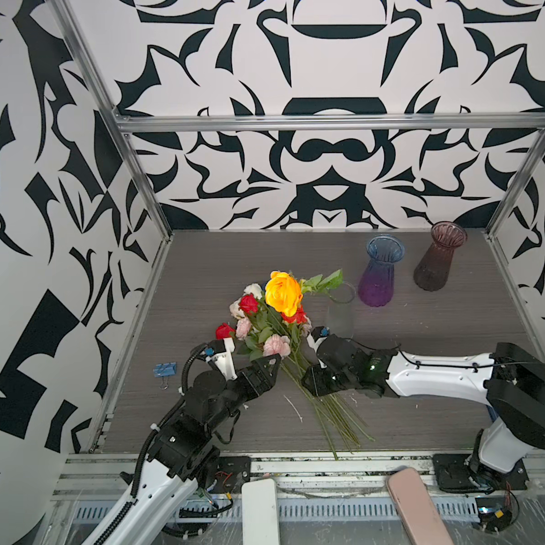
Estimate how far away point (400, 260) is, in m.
0.887
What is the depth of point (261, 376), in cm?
70.2
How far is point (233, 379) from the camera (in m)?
0.712
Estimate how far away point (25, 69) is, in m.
0.690
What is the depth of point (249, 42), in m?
0.825
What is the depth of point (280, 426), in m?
0.834
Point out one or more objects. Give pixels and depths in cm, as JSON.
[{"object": "dark maroon glass vase", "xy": [431, 271], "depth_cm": 102.2}, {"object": "white phone-like device", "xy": [259, 497], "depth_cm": 67.5}, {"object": "purple blue glass vase", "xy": [384, 251], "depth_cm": 93.8}, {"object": "clear glass vase", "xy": [340, 312], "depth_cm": 88.5}, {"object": "pink phone-like device", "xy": [406, 487], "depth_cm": 71.8}]
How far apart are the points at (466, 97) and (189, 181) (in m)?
0.859
